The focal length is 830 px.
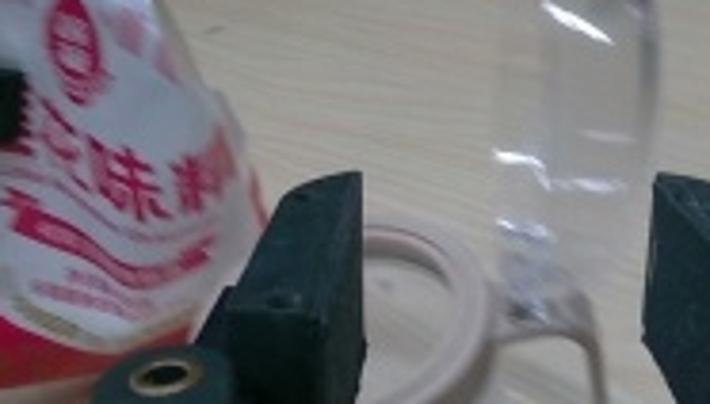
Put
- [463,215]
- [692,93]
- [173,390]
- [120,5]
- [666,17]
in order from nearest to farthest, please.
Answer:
[173,390], [120,5], [463,215], [692,93], [666,17]

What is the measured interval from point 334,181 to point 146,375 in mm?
38

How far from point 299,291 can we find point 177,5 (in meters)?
0.62

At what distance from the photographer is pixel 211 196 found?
26.0 centimetres

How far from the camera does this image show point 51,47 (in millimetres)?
235

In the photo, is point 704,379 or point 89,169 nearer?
point 704,379

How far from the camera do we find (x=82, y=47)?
0.23 m

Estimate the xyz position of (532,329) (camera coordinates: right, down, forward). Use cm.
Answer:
(4.5, 3.2, 20.7)

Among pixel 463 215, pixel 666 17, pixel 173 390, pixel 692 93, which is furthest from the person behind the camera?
pixel 666 17

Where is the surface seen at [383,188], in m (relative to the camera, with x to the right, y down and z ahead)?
(0.015, -0.007, 0.416)

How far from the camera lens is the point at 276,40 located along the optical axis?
1.901 feet

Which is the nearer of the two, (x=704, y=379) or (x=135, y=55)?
(x=704, y=379)

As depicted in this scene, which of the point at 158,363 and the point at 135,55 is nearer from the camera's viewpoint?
the point at 158,363

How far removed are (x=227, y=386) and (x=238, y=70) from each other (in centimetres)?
49.9

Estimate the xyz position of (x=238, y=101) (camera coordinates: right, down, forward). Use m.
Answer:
(-0.070, -0.062, 0.520)

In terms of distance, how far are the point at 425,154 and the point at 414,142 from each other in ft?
0.04

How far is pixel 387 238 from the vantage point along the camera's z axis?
0.24 m

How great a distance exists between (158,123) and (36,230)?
5.2 centimetres

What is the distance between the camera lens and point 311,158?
1.481 feet

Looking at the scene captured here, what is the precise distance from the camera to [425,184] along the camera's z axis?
41.3cm

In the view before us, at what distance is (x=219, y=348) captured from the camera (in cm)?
7.3

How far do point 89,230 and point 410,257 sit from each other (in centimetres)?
9.6

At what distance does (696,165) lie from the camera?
0.38m
